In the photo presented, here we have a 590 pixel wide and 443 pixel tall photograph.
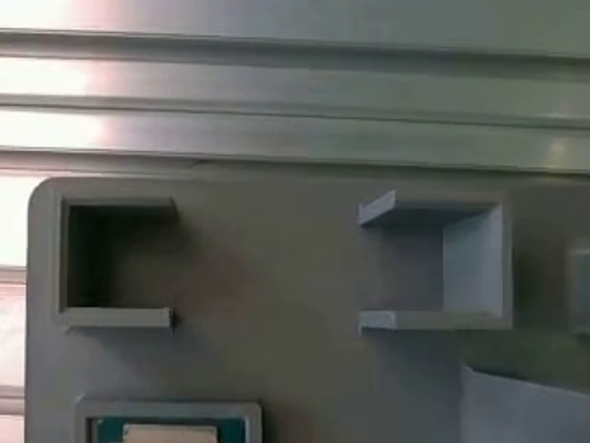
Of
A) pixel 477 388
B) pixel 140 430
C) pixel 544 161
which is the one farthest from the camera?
pixel 544 161

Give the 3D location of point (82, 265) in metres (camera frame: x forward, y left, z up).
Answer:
(0.214, 0.063, -0.013)

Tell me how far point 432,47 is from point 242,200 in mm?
84

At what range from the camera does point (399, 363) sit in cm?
24.4

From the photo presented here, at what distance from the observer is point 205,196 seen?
0.241m

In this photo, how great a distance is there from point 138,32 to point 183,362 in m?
0.112

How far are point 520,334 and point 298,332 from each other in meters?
0.073

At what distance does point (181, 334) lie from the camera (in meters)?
0.234

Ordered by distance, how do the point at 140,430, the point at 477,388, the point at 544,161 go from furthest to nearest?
1. the point at 544,161
2. the point at 477,388
3. the point at 140,430

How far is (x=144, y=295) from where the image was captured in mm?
234

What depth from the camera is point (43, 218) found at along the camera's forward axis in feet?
0.762

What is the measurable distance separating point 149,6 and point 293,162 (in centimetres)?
7.2

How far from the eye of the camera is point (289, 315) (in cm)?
24.0

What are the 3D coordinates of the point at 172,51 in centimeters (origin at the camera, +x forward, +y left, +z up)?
(25.3, 4.2, 5.8)

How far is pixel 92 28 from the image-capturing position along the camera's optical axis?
9.77 inches

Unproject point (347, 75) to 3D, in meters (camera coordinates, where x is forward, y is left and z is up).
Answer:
(0.260, -0.017, 0.049)

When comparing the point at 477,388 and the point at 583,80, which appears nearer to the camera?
the point at 477,388

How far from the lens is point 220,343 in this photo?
23.6 cm

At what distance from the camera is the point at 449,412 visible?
0.802ft

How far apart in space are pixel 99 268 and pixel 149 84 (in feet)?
0.214

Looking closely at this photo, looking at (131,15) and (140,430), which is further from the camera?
(131,15)

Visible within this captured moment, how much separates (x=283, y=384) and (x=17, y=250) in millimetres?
98

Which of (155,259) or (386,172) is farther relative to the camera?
(386,172)
